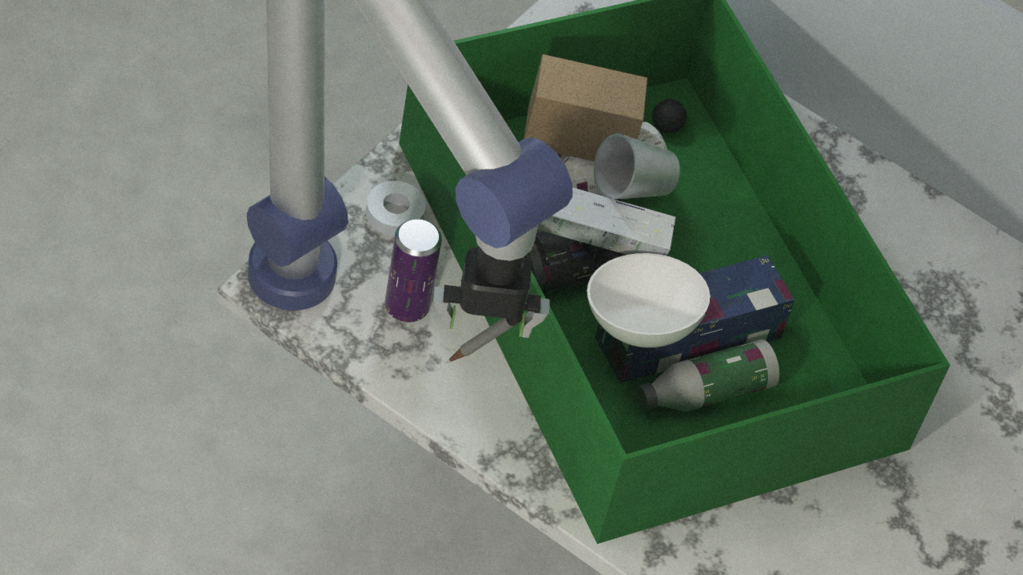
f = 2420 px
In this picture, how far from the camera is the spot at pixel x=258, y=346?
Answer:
around 3.58 m
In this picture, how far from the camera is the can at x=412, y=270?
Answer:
around 2.73 m
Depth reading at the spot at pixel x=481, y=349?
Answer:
around 2.80 m
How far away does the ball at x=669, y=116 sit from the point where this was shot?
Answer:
around 3.00 m
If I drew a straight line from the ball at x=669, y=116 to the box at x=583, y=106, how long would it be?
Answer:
around 0.22 m
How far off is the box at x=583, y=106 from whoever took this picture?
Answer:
around 2.81 m
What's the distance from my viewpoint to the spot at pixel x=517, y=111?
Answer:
around 3.01 m
